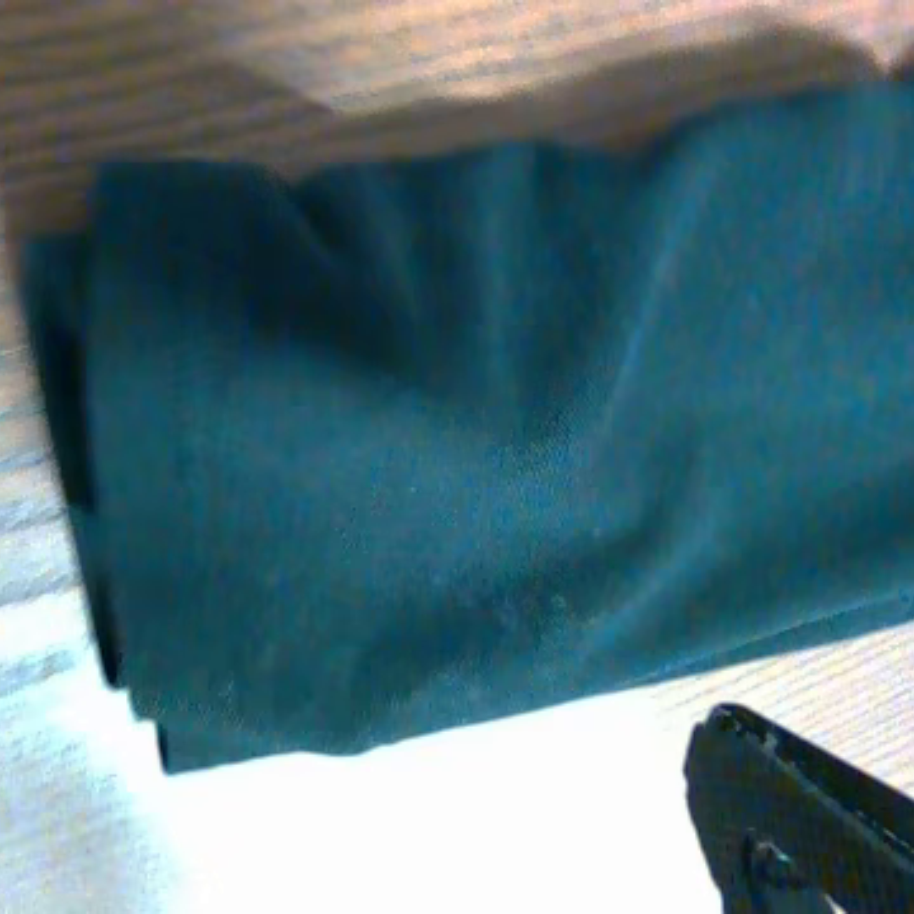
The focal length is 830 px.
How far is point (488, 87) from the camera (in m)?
0.174
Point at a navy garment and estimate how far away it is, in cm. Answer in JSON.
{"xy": [547, 422], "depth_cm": 18.3}
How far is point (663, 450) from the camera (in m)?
0.197
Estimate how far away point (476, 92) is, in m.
0.173
